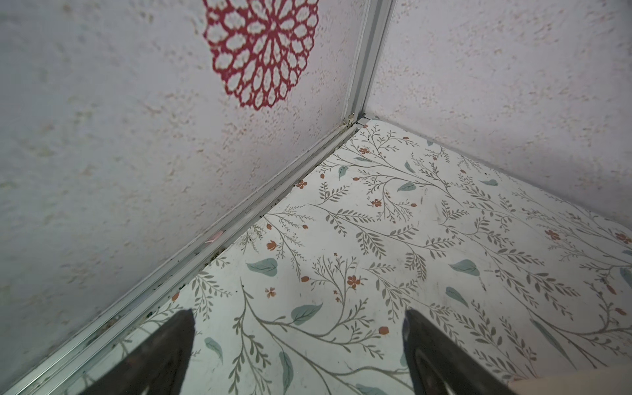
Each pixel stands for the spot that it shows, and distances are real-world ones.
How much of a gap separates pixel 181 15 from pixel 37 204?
0.572ft

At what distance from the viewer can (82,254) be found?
205 mm

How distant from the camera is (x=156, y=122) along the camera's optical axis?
0.201m

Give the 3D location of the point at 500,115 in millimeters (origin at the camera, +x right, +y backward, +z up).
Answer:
(329, -354, 121)

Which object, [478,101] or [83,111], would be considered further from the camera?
[478,101]

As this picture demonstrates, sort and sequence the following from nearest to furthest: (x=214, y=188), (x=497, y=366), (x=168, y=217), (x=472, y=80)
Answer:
(x=497, y=366), (x=168, y=217), (x=214, y=188), (x=472, y=80)

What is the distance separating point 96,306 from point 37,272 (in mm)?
77

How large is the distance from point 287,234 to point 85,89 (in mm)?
209

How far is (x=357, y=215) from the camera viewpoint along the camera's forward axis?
0.288 metres

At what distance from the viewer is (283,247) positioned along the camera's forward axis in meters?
0.254

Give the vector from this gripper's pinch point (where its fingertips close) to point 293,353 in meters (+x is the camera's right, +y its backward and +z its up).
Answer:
(-0.002, -0.096, -0.077)

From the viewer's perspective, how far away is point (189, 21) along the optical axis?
18.2 centimetres

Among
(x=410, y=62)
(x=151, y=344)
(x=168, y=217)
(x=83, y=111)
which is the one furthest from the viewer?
(x=410, y=62)

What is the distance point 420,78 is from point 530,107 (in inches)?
6.36

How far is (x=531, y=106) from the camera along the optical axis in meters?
0.327

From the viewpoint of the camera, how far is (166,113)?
7.99 inches

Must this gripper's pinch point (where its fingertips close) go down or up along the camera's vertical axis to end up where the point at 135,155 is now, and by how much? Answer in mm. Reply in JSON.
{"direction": "up", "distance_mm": 85}

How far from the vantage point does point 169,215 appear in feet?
0.853

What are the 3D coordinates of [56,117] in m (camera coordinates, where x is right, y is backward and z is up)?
(-0.164, -0.149, 0.050)

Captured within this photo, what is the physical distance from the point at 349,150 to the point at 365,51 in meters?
0.186

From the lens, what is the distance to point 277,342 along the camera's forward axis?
19.5 cm

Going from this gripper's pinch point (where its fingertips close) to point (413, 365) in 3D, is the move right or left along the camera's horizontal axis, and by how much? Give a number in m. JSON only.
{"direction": "right", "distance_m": 0.047}

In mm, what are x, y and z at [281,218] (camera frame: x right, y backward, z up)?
(-21, -280, -26)

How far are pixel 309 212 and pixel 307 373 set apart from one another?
159mm

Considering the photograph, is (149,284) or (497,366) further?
(149,284)

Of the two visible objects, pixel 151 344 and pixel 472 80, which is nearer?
pixel 151 344

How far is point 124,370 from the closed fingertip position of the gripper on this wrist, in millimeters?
58
